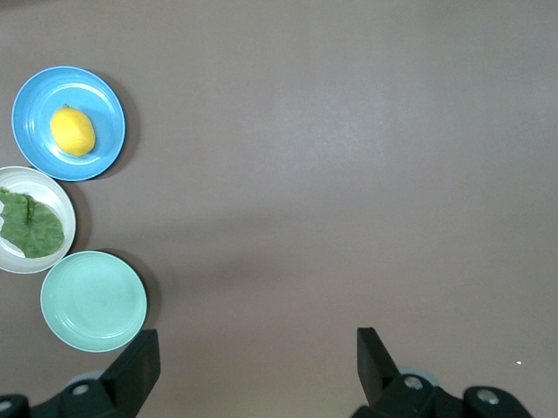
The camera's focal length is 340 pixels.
Image-space vertical direction needed to move the blue plate at (55, 87) onto the dark green lettuce at (31, 226): up or down?
Down.
Compared with the dark green lettuce at (31, 226), is the lemon at (72, 131) down or up in the picture?
Up.
Can you tell me if the lemon at (72, 131) is too wide for a gripper that opens to 13 centimeters? True or false?
False.
